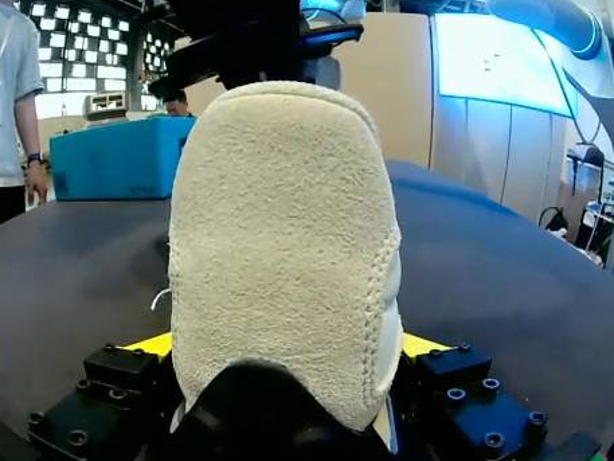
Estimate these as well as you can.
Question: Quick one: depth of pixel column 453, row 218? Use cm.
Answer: ~39 cm

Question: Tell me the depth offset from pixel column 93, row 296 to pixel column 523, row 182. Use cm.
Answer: ~185 cm

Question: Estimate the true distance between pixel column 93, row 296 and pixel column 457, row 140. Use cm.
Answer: ~238 cm

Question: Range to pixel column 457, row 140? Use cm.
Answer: ~196 cm

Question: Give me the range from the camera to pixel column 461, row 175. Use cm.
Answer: ~206 cm

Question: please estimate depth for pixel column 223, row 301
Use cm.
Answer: ~7 cm

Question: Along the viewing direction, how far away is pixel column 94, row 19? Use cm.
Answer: ~355 cm

